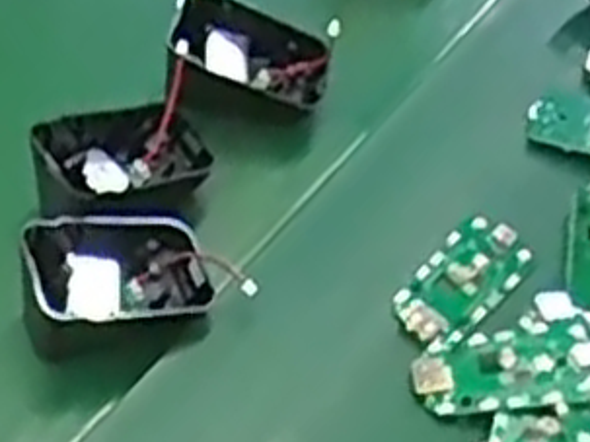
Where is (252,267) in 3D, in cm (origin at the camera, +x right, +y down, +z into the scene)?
(-1.6, 1.8, 51.5)

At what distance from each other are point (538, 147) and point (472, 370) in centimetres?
12.1

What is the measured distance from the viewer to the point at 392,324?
51.1 centimetres

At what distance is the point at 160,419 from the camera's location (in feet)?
1.574

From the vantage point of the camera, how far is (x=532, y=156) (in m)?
0.572

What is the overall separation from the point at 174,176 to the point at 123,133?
32mm

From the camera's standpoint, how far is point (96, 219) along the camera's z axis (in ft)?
1.664

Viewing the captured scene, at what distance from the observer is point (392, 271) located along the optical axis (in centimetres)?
52.5

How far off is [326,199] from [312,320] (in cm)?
5.6

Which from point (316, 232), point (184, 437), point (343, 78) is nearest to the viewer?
point (184, 437)

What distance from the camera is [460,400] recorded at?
0.491m

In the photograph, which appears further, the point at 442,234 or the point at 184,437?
the point at 442,234

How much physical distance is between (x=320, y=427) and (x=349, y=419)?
0.011 metres

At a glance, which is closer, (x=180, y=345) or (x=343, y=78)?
(x=180, y=345)

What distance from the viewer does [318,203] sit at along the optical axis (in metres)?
0.537

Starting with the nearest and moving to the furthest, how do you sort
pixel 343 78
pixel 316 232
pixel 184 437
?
pixel 184 437
pixel 316 232
pixel 343 78

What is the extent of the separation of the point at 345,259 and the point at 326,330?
0.032 m

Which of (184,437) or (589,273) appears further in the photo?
(589,273)

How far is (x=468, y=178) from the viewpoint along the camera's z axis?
1.837ft

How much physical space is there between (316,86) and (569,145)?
108 millimetres

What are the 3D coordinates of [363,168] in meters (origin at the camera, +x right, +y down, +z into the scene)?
(0.027, -0.021, 0.555)

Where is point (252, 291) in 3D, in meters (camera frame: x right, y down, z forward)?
(-0.016, 0.026, 0.504)

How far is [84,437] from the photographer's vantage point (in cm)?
47.9
